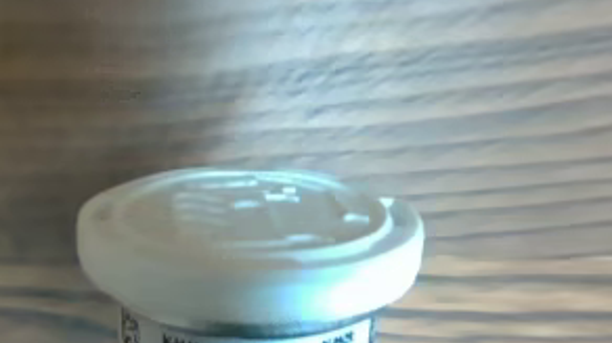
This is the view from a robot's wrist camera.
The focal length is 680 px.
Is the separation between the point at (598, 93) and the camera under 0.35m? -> Yes.
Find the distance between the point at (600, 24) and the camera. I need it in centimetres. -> About 16.8cm.
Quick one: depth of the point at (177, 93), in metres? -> About 0.149m.
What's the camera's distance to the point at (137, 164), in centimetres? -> About 15.0cm.
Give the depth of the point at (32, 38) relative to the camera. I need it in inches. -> About 5.5in.
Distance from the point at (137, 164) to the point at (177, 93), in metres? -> About 0.018m.
